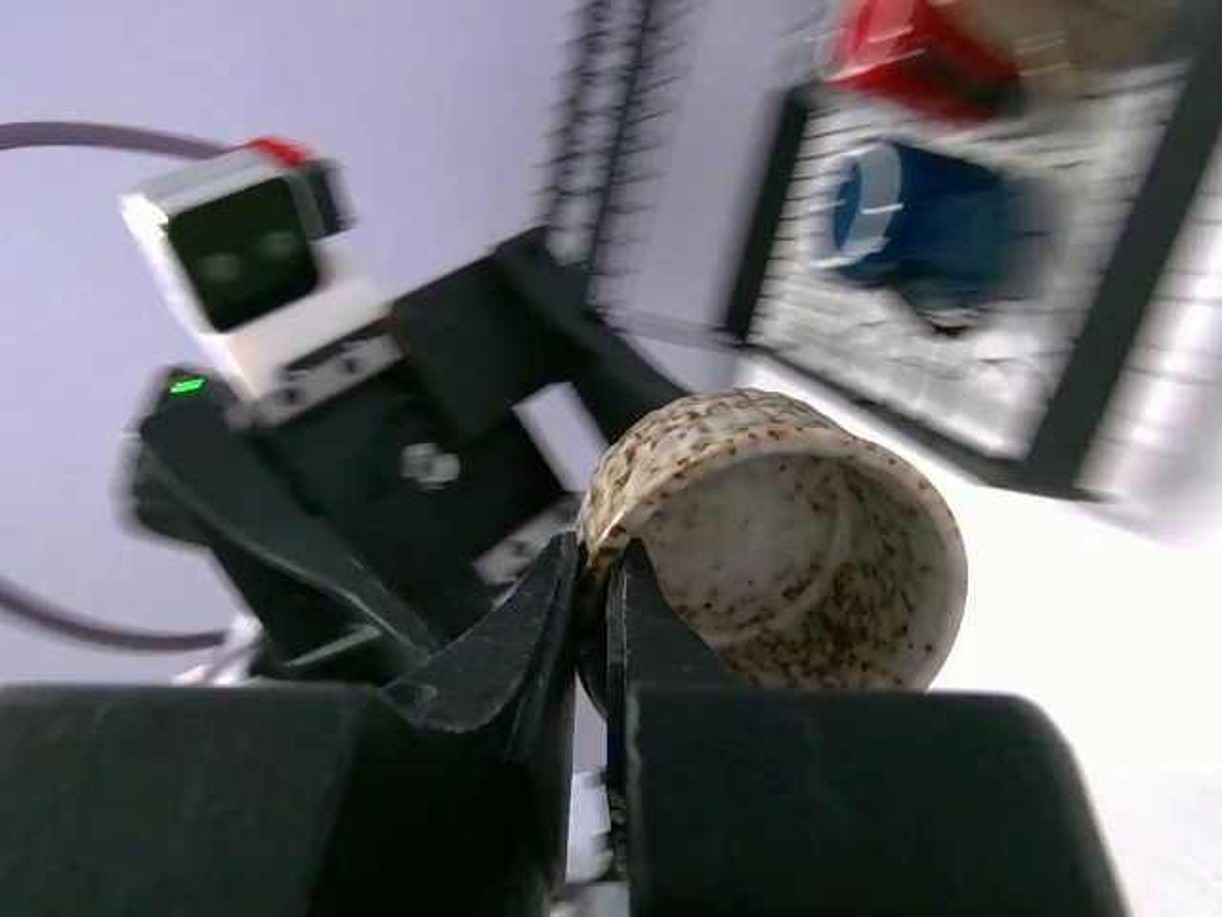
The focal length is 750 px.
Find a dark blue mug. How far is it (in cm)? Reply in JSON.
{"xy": [923, 220], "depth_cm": 40.2}
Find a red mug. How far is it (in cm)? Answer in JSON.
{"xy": [902, 52], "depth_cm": 40.4}
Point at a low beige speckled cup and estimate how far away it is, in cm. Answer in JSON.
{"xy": [808, 553], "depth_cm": 17.0}
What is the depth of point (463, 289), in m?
0.244
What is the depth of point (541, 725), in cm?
7.1
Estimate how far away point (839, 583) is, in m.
0.169
